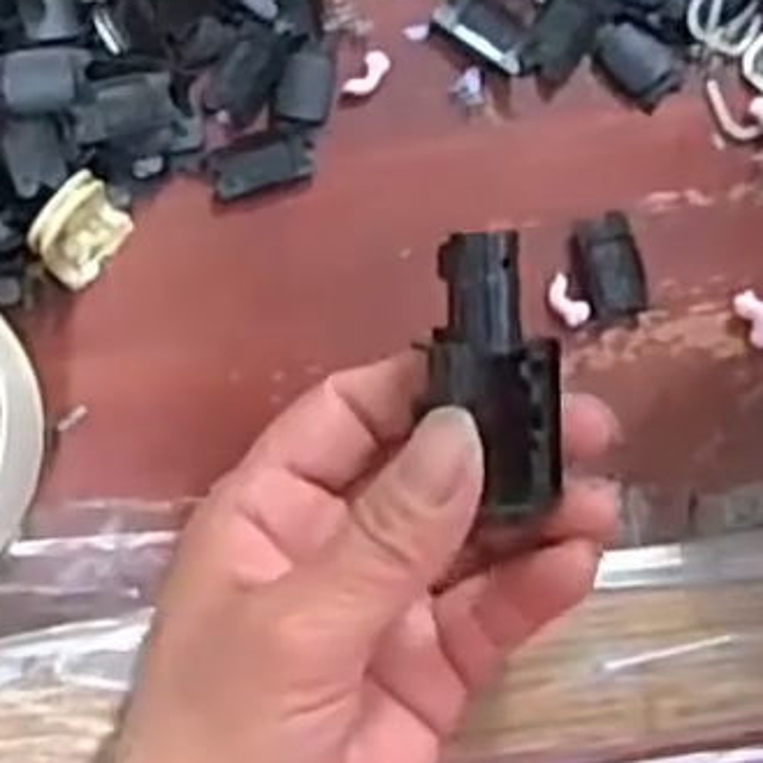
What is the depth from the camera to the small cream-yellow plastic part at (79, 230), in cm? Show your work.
Opposite edges: (106, 187), (42, 265)
Physical span across the view ≈ 2.3 cm
Apparent span = √((106 - 42)² + (265 - 187)²) = 101 px
Focal length ≈ 1390 px
Depth = focal length × physical span / apparent span = 1390 × 2.3 / 101 = 31.7 cm
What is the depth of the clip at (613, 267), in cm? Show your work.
Opposite edges: (594, 217), (621, 321)
Physical span across the view ≈ 2.5 cm
Apparent span = √((621 - 594)² + (321 - 217)²) = 107 px
Depth = focal length × physical span / apparent span = 1390 × 2.5 / 107 = 32.5 cm
